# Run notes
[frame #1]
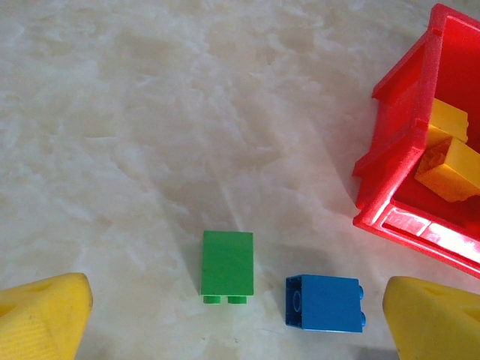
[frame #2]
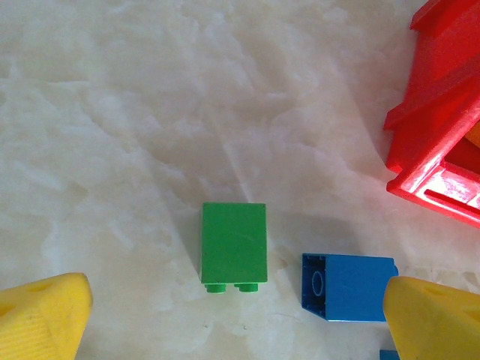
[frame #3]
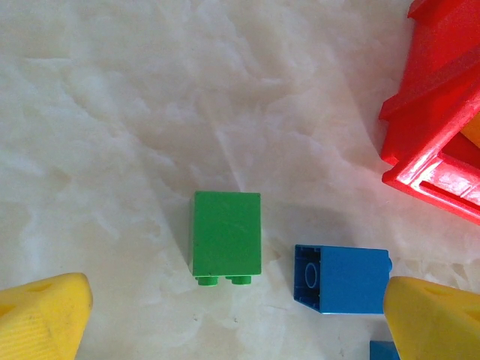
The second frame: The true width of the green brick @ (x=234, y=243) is 1.2 in.
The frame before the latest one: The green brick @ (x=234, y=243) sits 5.6 in from the camera.
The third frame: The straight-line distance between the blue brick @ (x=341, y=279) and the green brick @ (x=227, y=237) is 2.4 in.
